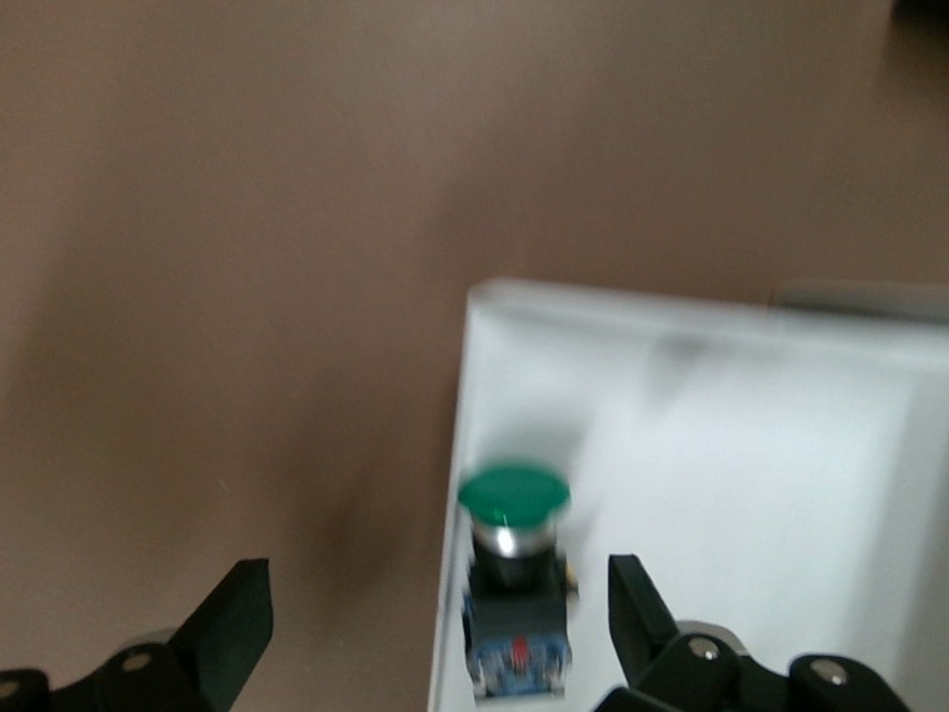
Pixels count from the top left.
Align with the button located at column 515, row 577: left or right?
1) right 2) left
1
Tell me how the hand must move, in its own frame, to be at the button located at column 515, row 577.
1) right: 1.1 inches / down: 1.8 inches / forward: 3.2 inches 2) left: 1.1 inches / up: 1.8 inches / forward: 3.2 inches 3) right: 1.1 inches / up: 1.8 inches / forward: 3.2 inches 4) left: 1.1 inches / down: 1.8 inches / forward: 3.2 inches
1
